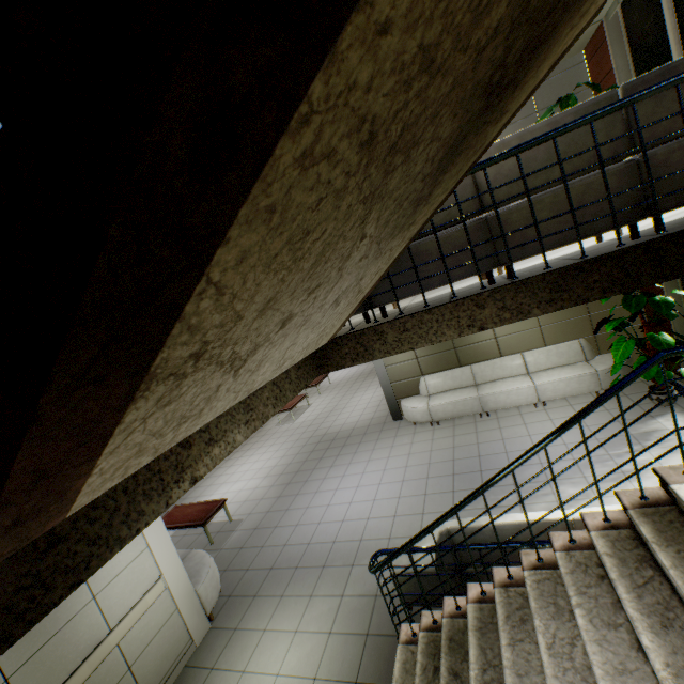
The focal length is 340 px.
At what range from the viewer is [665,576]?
2.27 meters

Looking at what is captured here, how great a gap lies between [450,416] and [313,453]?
12.7 ft

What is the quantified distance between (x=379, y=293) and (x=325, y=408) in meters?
10.5

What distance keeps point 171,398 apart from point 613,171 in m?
3.32

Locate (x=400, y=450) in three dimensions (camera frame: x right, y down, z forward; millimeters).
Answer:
(1373, 2557, 8062)

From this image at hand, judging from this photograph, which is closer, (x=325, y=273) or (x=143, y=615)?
(x=325, y=273)

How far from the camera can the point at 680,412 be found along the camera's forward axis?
5969 millimetres

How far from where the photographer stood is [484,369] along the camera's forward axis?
8570mm

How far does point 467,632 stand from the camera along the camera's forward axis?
3037 mm

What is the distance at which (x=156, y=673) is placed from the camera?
4.20 m

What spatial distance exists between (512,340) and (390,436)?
3887 mm

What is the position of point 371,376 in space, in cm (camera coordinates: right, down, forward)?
(133, 158, 1552)

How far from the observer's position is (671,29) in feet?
15.3

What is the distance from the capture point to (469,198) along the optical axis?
2.83 meters

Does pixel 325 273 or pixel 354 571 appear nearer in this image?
pixel 325 273

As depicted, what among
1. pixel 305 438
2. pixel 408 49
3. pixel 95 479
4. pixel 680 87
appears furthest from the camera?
pixel 305 438

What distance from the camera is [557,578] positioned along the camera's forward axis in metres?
2.85

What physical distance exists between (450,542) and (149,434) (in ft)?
12.2

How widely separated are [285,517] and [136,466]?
6.60 metres

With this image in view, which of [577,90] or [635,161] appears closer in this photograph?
[635,161]

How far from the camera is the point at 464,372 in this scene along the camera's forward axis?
8766mm

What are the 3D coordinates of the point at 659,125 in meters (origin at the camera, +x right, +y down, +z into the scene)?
(2.27, -1.55, 2.44)

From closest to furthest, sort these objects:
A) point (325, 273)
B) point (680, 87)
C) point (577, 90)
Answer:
point (325, 273)
point (680, 87)
point (577, 90)
